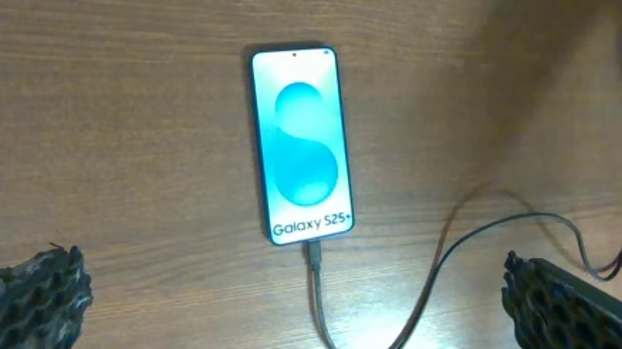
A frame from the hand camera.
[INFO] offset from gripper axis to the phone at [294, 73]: Left by 1cm; down by 6cm
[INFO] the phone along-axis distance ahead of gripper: 29cm
